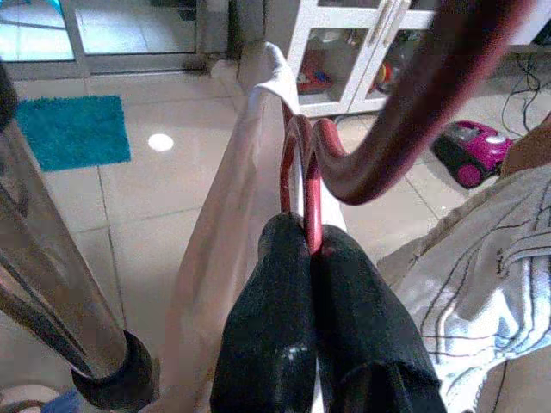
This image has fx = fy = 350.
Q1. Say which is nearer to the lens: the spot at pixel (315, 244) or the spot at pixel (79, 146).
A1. spot at pixel (315, 244)

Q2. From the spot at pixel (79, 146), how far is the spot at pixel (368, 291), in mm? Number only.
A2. 1184

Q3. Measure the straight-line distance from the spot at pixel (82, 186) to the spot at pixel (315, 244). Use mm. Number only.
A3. 1061

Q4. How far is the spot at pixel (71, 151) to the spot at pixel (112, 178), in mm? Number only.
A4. 170

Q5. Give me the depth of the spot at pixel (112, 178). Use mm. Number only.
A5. 1007

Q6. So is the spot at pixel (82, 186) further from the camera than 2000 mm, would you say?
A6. no

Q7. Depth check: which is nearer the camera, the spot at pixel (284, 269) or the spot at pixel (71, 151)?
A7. spot at pixel (284, 269)

